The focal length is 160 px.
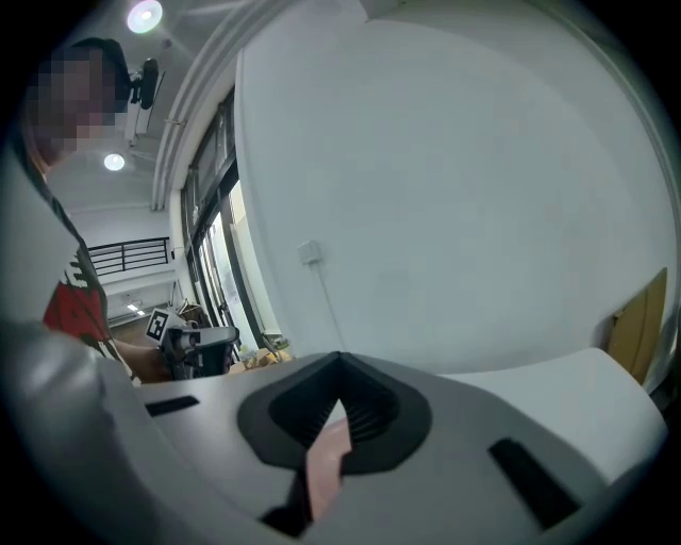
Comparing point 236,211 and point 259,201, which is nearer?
point 259,201

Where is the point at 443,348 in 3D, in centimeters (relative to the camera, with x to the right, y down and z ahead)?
(33.3, 25.5, 45.7)

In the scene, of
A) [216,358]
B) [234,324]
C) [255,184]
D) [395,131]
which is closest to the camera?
[216,358]

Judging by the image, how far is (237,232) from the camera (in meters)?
1.544

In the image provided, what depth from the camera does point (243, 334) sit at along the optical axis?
182.7cm

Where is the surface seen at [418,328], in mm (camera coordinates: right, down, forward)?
(252, 188, 492)

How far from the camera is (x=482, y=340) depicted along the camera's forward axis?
39.0 cm

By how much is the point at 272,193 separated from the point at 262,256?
1.077ft

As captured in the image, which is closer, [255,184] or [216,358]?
[216,358]

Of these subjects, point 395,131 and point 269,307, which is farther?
point 269,307

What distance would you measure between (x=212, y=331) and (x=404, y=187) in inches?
23.80

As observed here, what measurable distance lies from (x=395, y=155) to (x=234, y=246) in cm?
175.9

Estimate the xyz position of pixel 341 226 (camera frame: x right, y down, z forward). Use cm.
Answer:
(-0.8, -16.9, 57.6)

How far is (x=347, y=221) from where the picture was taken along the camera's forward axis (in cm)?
56.0

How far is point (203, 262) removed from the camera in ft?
7.145

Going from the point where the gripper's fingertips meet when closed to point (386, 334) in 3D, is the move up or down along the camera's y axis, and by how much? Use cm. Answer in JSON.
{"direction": "down", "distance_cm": 17.5}

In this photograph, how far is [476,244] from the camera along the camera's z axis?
1.236 feet

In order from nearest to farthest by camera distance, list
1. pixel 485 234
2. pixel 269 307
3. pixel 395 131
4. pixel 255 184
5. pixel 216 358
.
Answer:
pixel 216 358
pixel 485 234
pixel 395 131
pixel 255 184
pixel 269 307

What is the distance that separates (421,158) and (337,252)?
0.429 meters

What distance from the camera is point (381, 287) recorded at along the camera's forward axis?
1.764ft

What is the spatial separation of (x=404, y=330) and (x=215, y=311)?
299.6cm

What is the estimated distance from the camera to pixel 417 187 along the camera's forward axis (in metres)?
0.430

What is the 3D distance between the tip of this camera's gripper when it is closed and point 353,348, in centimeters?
59.4

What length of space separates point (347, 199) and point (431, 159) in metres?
0.306

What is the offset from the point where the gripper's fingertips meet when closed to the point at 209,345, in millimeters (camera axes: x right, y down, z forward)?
(-233, 78, 118)

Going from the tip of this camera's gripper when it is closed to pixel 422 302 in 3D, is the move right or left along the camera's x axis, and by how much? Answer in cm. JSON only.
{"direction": "right", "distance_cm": 26.0}

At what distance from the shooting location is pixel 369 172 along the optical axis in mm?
490
